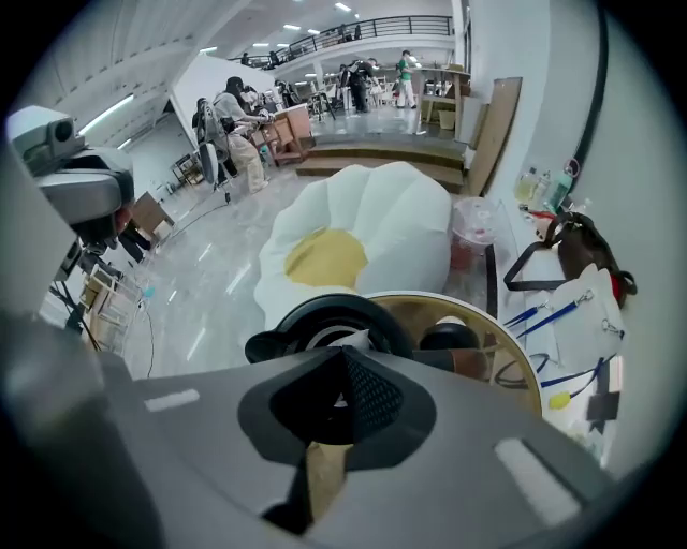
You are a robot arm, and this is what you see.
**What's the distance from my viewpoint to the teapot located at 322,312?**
118 millimetres

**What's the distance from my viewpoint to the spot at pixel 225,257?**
1212 millimetres

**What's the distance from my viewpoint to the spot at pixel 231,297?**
974 millimetres

